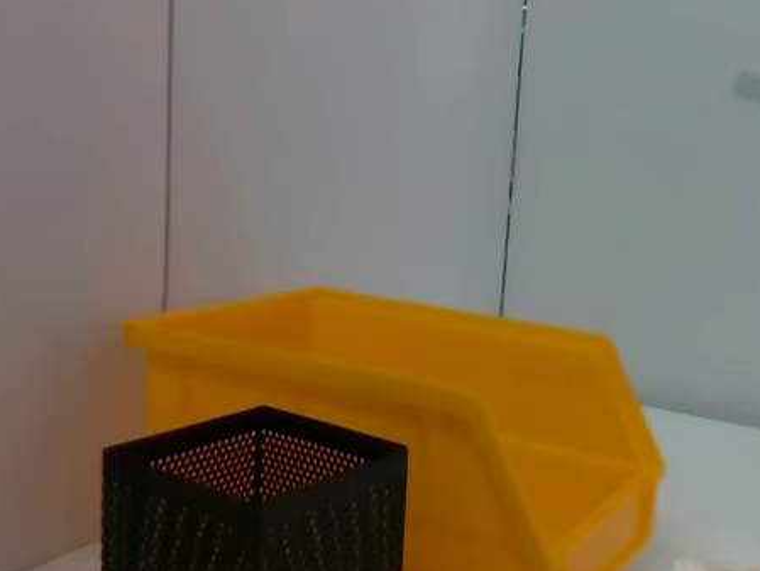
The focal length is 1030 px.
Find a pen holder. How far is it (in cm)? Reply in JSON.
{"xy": [256, 554], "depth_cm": 29.8}
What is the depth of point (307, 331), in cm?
57.6
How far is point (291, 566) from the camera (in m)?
0.31
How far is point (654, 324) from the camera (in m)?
0.85
